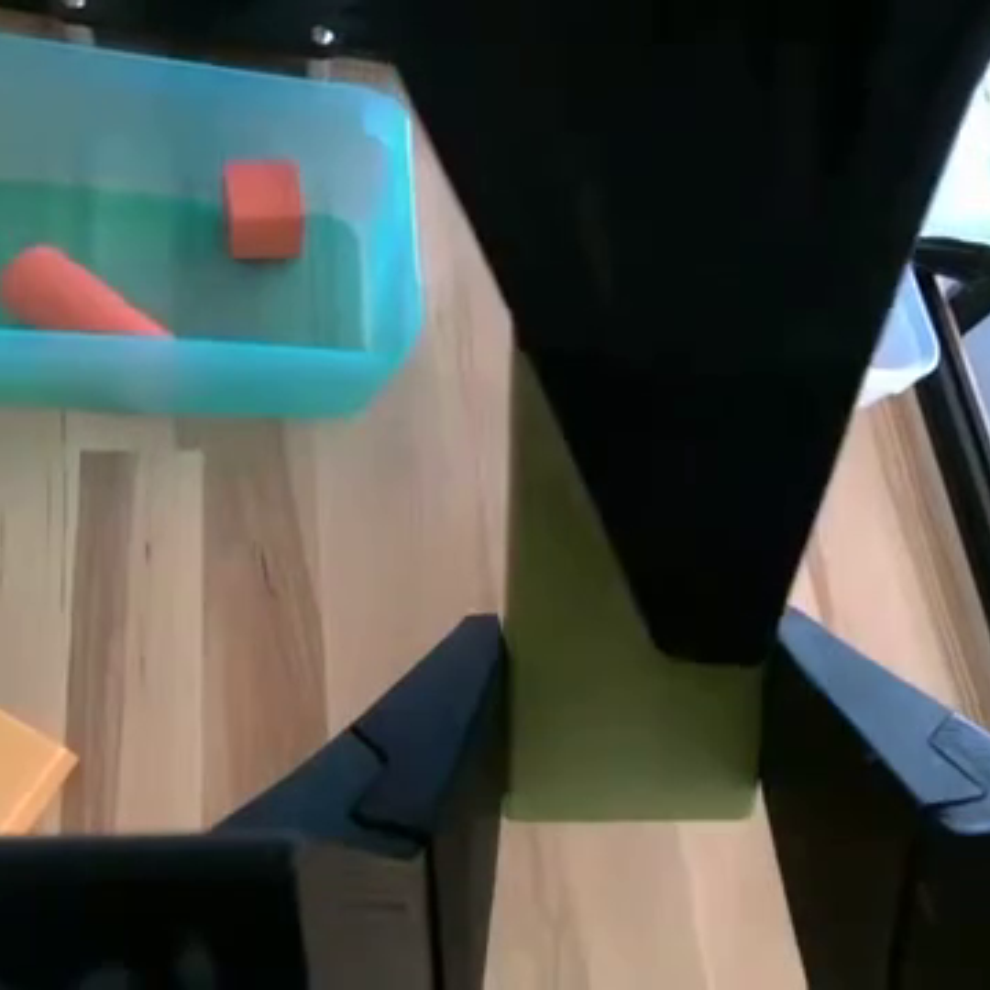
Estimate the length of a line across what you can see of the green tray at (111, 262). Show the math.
True span ≈ 13.7 cm
Opposite edges: (106, 410), (158, 59)
Apparent span = √((158 - 106)² + (410 - 59)²) = 355 px
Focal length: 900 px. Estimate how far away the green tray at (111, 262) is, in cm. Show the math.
Distance from the camera = focal length · true span / apparent span = 900 · 13.7 / 355 = 34.7 cm
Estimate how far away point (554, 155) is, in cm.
6.5
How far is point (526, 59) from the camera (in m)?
0.061
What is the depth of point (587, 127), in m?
0.063
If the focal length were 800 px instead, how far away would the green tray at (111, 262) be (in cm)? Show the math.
Distance from the camera = focal length · true span / apparent span = 800 · 13.7 / 355 = 30.9 cm
